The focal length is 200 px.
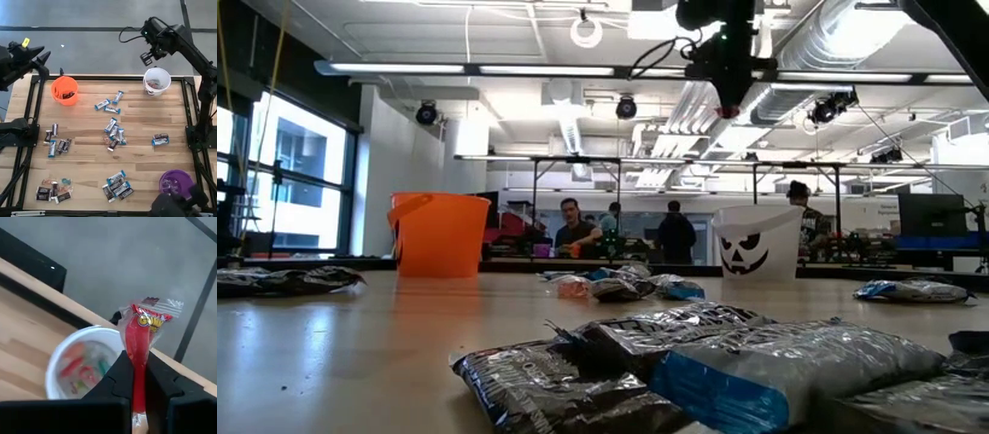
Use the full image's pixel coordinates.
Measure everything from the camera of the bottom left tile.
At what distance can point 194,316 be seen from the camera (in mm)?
1490

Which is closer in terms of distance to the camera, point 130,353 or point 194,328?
point 130,353

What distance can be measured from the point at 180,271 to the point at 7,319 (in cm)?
141.1

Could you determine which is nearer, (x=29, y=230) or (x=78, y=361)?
(x=78, y=361)

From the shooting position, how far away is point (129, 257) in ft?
4.545

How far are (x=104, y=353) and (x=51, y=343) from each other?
4.01 inches

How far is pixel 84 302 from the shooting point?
4.192 feet

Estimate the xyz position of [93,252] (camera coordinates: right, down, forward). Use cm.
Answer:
(-9.7, -48.8, 132.1)

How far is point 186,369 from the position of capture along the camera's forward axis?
44.1cm

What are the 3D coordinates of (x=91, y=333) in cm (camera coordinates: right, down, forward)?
(-2.3, 1.1, 28.3)

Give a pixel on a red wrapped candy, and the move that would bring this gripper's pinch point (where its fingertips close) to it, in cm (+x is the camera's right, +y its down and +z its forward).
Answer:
(141, 337), offset (-0.2, -1.2, -1.6)

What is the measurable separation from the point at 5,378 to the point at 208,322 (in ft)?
5.029

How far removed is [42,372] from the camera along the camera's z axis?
14.46 inches

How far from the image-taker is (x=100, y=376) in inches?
14.13

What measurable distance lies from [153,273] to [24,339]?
123.7 centimetres

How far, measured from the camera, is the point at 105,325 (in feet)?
1.295

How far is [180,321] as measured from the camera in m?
1.452

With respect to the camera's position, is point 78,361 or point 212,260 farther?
point 212,260
